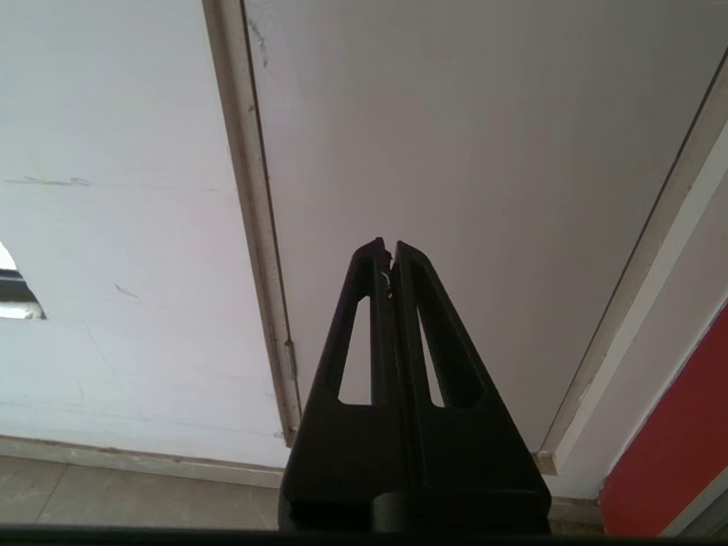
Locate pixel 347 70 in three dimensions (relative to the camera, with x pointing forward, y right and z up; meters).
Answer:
(0.560, -0.019, 0.230)

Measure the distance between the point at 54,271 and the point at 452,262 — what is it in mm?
626

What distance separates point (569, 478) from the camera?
1.015m

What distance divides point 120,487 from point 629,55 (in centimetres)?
129.7

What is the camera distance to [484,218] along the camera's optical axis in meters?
0.671

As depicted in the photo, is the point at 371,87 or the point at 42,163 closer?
the point at 371,87

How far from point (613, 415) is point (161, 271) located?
2.602 ft

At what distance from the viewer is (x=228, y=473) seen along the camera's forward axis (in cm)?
113.3

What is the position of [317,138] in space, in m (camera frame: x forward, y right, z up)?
(0.618, -0.059, 0.169)

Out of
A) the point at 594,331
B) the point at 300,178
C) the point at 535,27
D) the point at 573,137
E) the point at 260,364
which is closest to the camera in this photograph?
the point at 535,27

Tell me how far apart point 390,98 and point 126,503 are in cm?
109.5

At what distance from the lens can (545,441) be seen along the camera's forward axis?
998 mm

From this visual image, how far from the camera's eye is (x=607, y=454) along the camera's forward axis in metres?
0.942

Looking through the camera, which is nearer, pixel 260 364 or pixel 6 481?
pixel 260 364

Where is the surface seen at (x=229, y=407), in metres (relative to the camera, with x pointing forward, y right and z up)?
(0.975, -0.271, -0.270)

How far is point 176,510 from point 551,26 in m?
1.184

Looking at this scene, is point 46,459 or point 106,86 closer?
point 106,86

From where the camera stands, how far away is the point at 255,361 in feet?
2.863

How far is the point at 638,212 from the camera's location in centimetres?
64.5

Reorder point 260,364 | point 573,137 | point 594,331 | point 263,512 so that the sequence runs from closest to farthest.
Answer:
point 573,137
point 594,331
point 260,364
point 263,512

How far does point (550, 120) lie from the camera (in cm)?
57.8

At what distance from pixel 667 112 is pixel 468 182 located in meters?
0.228

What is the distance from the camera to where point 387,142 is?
2.012 feet
